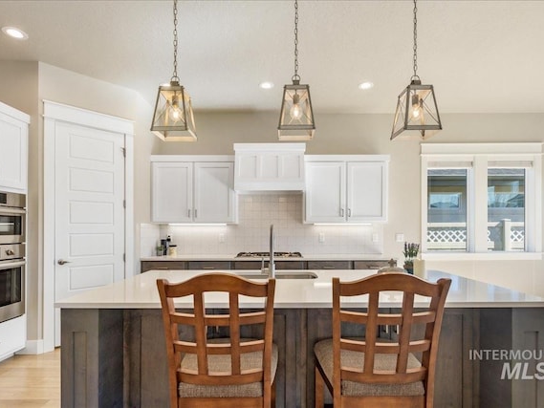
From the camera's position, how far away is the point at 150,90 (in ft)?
13.2

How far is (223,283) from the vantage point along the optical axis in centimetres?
131

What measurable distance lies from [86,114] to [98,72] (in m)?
0.46

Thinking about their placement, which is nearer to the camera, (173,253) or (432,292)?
(432,292)

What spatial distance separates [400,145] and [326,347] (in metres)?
3.72

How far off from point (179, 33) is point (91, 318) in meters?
2.30

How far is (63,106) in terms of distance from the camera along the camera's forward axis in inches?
138

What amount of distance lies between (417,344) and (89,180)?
141 inches

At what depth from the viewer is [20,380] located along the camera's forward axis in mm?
2747

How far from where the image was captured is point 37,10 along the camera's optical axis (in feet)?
8.48

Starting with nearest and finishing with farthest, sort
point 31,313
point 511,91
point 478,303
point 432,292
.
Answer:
1. point 432,292
2. point 478,303
3. point 31,313
4. point 511,91

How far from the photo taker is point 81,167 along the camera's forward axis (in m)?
3.65

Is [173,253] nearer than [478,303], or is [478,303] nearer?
[478,303]

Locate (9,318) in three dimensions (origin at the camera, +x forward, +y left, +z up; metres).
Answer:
(3.02, 2.32, -1.01)

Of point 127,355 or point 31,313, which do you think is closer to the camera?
point 127,355

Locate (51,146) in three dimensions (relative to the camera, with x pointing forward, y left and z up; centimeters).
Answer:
(344, 222, 58)

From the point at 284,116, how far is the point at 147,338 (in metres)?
1.49

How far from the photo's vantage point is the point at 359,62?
329 centimetres

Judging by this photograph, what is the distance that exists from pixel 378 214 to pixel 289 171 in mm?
1288

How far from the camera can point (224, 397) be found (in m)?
1.40

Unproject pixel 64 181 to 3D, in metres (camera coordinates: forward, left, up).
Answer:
(3.52, 2.14, 0.24)

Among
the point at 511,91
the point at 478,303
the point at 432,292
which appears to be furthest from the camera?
the point at 511,91

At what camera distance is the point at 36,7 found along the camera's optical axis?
8.34 feet
